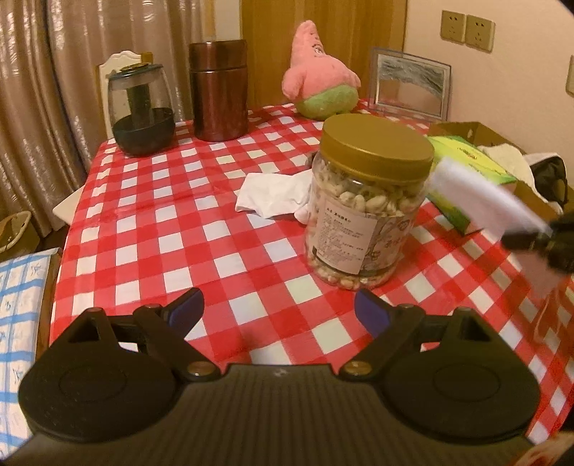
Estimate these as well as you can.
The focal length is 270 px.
Out of the brown canister at (219,90) and the white cloth at (276,195), which one is the farther away? Reply in plain English. Answer: Of the brown canister at (219,90) and the white cloth at (276,195), the one with the larger depth is the brown canister.
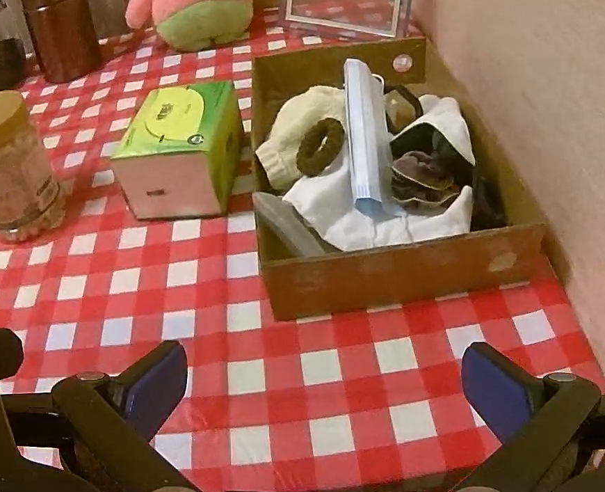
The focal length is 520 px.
Out of the point at (154,255) and the point at (587,202), which one is the farther away? Reply in plain English. Answer: Of the point at (154,255) and the point at (587,202), the one with the larger depth is the point at (154,255).
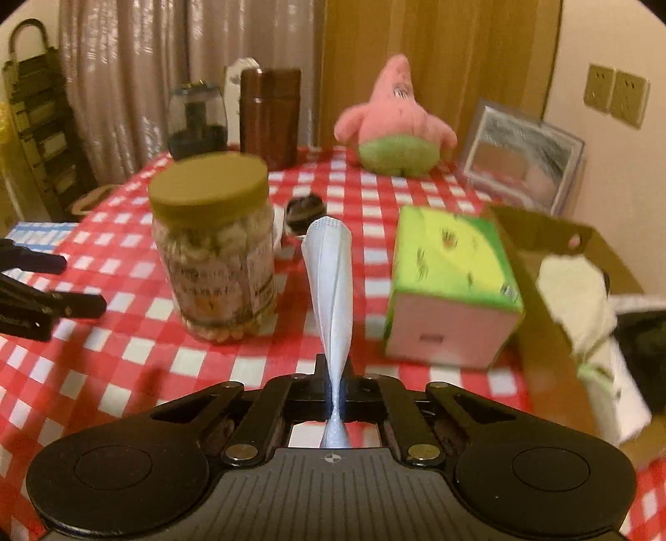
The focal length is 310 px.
Out of the point at (218,394) and the white towel at (579,291), which one is the farther away? Reply in plain English. Answer: Of the point at (218,394) and the white towel at (579,291), the one with the larger depth is the white towel at (579,291).
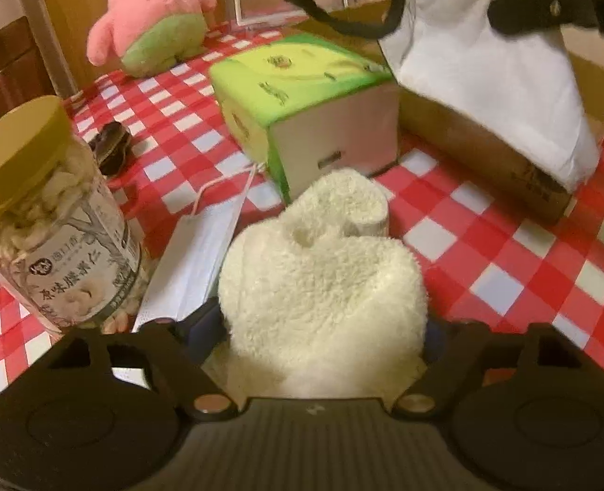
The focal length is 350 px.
Out of the green tissue box at (306,109) and the fluffy cream sock at (320,278), which one is the farther away? Reply in plain English. Answer: Of the green tissue box at (306,109) and the fluffy cream sock at (320,278), the one with the larger depth is the green tissue box.
